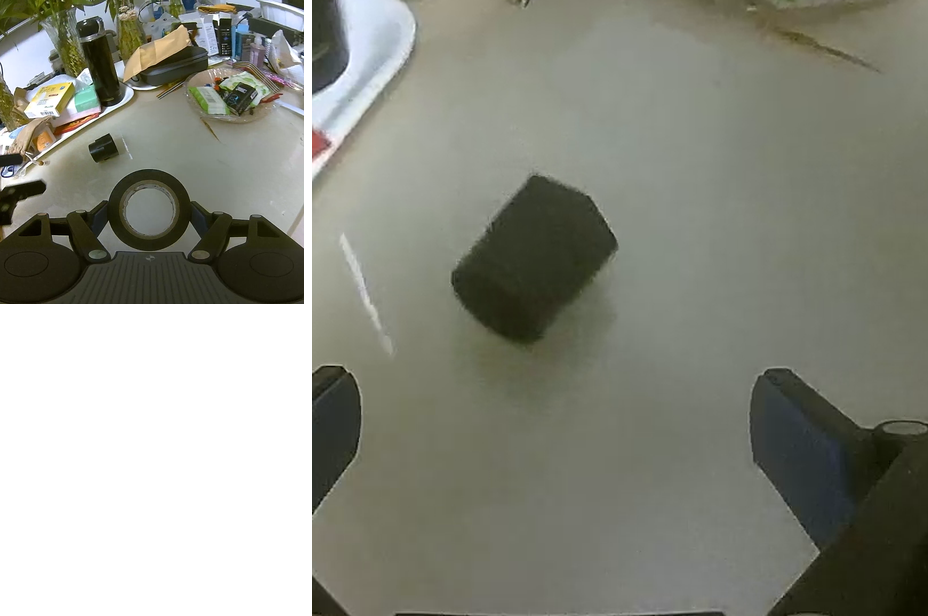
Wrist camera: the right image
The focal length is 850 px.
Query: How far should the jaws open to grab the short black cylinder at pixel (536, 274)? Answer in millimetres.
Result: 40mm
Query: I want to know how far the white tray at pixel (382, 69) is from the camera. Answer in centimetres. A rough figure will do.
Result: 40cm
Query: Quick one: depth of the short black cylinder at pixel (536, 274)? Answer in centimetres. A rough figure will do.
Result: 28cm
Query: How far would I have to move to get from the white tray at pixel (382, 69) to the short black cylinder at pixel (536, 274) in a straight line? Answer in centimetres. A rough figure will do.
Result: 16cm
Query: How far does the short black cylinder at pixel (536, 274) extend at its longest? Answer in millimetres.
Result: 59mm
